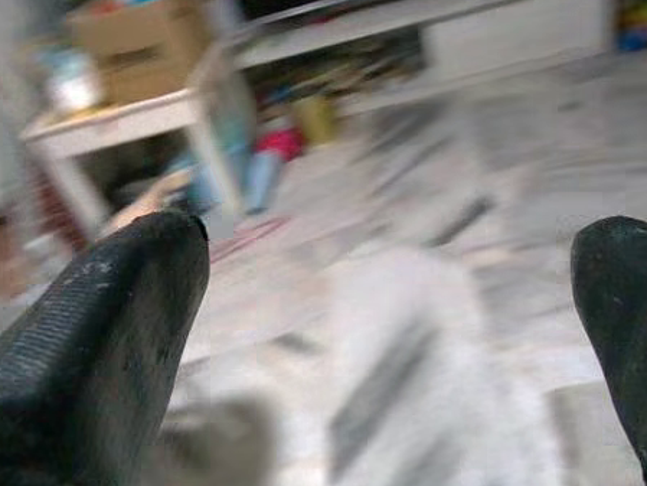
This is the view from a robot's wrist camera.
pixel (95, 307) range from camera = 67 mm.
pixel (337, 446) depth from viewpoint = 1000 mm.
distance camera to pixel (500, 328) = 1088 mm.
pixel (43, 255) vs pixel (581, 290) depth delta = 737 mm.
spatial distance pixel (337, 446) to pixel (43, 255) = 545 mm.
